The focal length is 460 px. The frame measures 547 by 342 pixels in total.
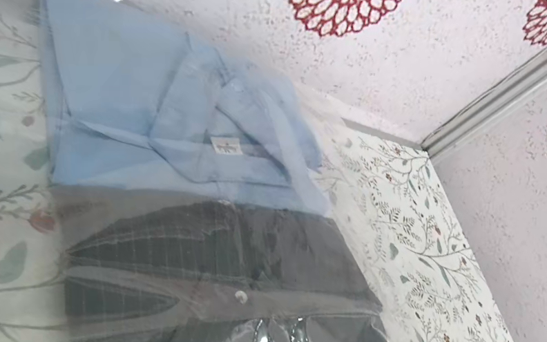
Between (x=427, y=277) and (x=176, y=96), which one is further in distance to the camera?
(x=427, y=277)

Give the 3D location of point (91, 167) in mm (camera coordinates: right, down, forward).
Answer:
(-129, 0, 360)

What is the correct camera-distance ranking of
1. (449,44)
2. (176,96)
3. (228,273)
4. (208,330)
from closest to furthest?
(208,330), (228,273), (176,96), (449,44)

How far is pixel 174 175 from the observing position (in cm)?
40.4

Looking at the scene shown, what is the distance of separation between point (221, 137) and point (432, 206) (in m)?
0.397

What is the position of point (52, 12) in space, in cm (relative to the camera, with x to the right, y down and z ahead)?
(-17.5, -11.6, 42.0)

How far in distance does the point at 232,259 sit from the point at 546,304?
666 mm

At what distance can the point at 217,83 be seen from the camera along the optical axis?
511 millimetres

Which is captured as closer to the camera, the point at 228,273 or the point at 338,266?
the point at 228,273

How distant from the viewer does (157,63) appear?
0.468 m

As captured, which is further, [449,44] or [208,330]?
[449,44]

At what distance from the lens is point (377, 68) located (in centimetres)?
67.0

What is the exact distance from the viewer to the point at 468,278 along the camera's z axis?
66.5cm

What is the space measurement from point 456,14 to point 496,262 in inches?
17.98

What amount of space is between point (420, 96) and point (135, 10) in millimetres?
476

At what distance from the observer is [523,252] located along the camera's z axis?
31.70 inches

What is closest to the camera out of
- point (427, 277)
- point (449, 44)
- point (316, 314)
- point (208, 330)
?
point (208, 330)

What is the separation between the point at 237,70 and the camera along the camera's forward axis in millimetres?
547

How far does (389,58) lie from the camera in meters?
0.659

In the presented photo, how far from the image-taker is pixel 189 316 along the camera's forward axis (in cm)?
34.1

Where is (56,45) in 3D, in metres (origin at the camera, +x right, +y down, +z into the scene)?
(-0.166, -0.088, 0.403)

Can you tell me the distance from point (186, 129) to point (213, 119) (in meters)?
0.041

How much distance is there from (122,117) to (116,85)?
32 mm
